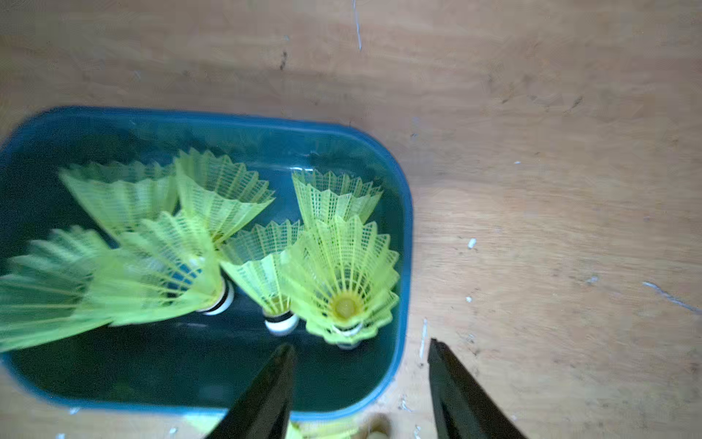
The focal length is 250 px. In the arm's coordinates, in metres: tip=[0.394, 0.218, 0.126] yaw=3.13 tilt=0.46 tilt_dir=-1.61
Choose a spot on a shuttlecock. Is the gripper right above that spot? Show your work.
Shuttlecock: at (342, 276)
Spot straight below the gripper: (353, 313)
Gap right in the image ≈ -0.007 m
Gap up in the image ≈ 0.018 m
Image right, in the arm's axes = (cos(yaw), sin(yaw)) = (cos(3.13), sin(3.13)) = (-1.000, 0.012)
Image up, in the arm's axes = (-sin(yaw), cos(yaw)) = (-0.012, -1.000)
Move = gap right × image right + gap up × image up = -0.007 × (-1.000, 0.012) + 0.018 × (-0.012, -1.000) = (0.007, -0.018) m
New position = tip + move = (0.394, 0.218) + (0.007, -0.018) = (0.401, 0.200) m
Distance to move = √(0.007² + (-0.018)²) = 0.019 m
Lined up (within 0.02 m)? 0.019 < 0.02, so yes
